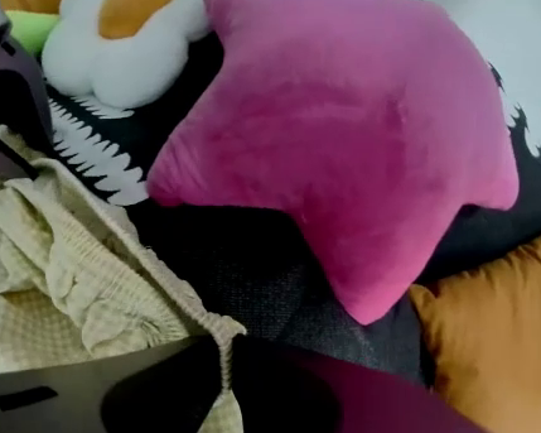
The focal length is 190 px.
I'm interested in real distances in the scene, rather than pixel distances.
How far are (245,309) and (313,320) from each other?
0.060 meters

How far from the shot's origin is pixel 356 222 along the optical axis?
12.7 cm

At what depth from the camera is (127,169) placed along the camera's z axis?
159 millimetres

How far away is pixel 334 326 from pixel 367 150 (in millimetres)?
139

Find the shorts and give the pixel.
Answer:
[10, 258]

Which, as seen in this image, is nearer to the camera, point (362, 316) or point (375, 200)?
point (375, 200)

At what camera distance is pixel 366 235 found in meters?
0.128

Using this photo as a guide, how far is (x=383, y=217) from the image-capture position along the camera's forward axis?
11.8cm

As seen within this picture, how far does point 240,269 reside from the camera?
0.139 meters

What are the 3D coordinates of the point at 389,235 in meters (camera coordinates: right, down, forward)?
(0.079, 0.011, 0.122)

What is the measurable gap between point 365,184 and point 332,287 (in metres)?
0.096

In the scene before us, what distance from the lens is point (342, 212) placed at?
5.06 inches

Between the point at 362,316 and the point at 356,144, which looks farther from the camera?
the point at 362,316

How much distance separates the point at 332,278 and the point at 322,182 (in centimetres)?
8.6

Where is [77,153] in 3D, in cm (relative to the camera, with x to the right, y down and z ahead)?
(-21.4, -8.2, 14.7)

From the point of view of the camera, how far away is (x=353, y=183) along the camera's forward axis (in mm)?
117

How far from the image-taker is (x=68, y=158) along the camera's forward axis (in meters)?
0.140

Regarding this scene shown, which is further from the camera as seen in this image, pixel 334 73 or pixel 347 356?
pixel 347 356
